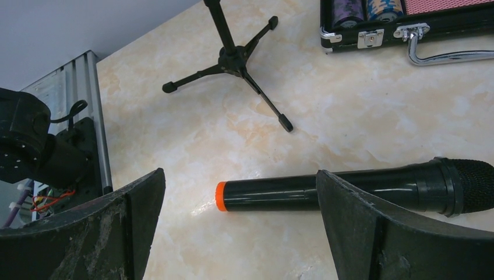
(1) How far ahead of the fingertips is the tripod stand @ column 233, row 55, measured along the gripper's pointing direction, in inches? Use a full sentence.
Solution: The remaining forward travel before the fingers are even with the tripod stand @ column 233, row 55 is 9.1 inches.
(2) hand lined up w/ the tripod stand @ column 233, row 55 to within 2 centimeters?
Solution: No
